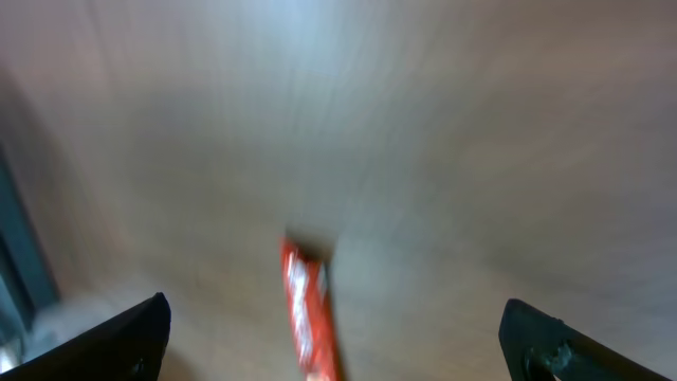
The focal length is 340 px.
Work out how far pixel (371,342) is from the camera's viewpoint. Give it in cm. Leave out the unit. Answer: 19.8
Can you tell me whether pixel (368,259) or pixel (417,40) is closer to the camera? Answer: pixel (417,40)
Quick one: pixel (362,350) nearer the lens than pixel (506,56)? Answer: nope
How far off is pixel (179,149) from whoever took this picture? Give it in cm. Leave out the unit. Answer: 23.1
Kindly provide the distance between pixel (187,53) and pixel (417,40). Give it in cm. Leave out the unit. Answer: 13.5
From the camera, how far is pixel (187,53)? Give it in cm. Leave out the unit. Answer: 19.7
